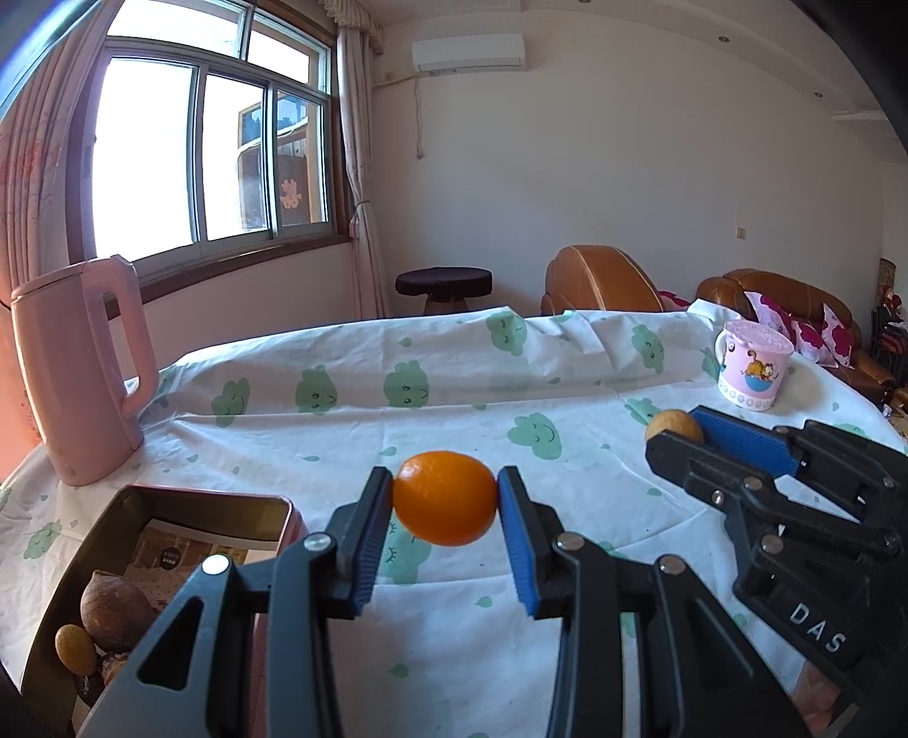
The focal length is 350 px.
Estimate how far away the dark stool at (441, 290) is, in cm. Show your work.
True span ≈ 56.3 cm
Endpoints: (396, 290), (491, 290)
Apparent span = 491 - 396 = 95 px
Distance from the camera = focal length · true span / apparent span = 350 · 56.3 / 95 = 207.4 cm
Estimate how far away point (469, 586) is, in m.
0.163
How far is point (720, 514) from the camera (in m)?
0.173
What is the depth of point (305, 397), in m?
0.329
